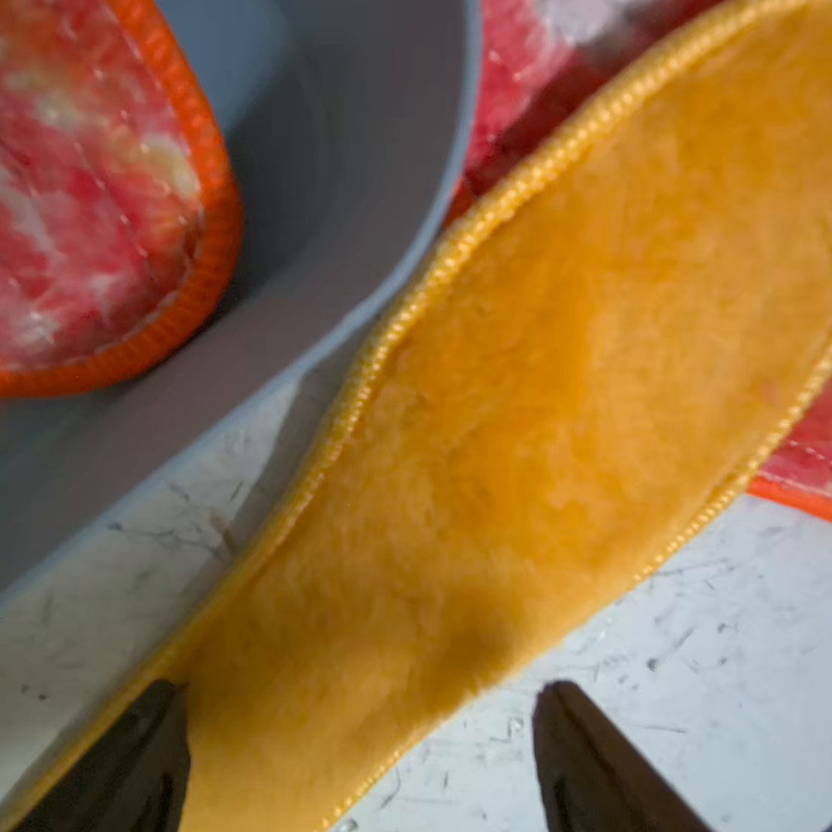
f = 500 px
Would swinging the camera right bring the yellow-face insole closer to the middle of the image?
yes
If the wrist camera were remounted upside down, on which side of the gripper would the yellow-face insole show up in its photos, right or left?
left
